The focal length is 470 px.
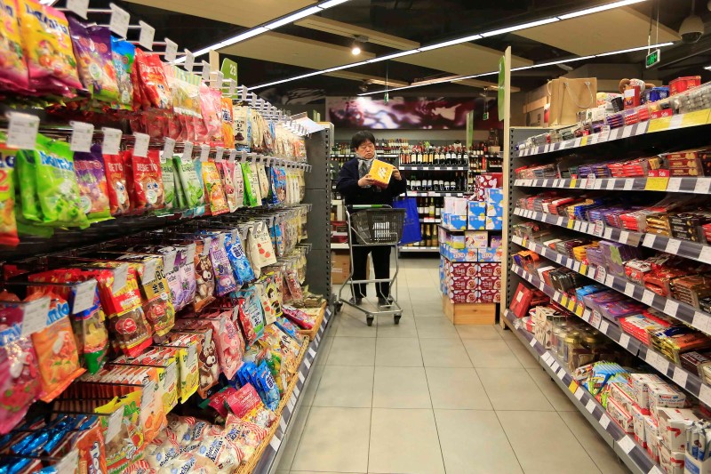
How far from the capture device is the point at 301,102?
1254 centimetres

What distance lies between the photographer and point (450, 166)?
858 cm

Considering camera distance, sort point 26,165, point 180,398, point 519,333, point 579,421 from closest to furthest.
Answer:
point 26,165 → point 180,398 → point 579,421 → point 519,333

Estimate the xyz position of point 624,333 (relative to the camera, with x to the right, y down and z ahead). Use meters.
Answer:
(1.35, 0.48, 2.36)

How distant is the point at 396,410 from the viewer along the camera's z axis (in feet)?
9.52

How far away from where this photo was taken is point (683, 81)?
230cm

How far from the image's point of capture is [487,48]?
28.5ft

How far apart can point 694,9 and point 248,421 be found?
27.7 feet

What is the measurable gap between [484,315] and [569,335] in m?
1.63

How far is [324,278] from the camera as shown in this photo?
4.47 m

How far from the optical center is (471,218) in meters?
4.48

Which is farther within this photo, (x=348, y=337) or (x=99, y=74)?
(x=348, y=337)

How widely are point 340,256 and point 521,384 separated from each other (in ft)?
10.6

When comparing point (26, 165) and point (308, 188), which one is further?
point (308, 188)

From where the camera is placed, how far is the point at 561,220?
318cm

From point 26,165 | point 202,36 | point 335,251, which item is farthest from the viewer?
point 202,36

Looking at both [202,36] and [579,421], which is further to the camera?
[202,36]

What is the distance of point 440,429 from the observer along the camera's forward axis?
8.78 feet

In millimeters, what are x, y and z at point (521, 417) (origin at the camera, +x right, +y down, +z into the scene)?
(988, 1075, 2787)

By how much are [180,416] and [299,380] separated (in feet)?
3.00

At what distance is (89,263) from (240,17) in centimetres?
641

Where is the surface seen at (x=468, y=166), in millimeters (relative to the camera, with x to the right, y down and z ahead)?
(2073, -1284, 8555)

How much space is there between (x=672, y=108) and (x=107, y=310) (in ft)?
7.66
